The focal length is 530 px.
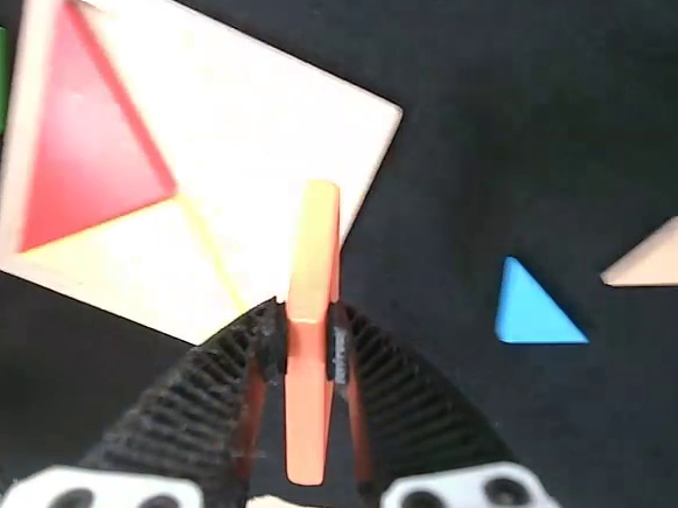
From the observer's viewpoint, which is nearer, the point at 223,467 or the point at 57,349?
the point at 223,467

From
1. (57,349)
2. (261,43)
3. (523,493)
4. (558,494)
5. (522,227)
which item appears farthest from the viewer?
(558,494)

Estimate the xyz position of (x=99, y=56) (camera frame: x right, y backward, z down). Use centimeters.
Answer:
(-7.9, -17.4, -6.5)

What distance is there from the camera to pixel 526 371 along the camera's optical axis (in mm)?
232

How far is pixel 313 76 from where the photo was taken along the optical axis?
173 millimetres

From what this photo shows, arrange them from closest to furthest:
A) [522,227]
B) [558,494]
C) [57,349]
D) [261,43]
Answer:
[261,43]
[522,227]
[57,349]
[558,494]

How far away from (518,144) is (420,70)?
0.044 meters

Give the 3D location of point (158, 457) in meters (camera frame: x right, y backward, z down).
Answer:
(-0.028, -0.083, 0.031)

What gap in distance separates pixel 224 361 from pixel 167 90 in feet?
0.375

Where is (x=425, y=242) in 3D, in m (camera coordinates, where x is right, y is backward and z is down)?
(0.033, -0.205, -0.005)

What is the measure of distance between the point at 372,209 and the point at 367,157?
0.074 feet

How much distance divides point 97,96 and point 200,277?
76 mm

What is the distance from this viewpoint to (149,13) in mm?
168

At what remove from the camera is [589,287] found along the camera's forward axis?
0.697ft

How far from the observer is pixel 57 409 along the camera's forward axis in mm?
251

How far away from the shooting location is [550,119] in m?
0.183

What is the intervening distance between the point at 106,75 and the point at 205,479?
14.5 cm

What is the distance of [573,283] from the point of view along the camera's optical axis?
212mm

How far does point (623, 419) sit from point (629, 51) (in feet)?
0.528

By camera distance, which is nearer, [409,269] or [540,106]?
[540,106]

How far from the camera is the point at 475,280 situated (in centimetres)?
21.2

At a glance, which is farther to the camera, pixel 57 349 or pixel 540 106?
pixel 57 349

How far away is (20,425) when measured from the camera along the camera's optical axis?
257mm
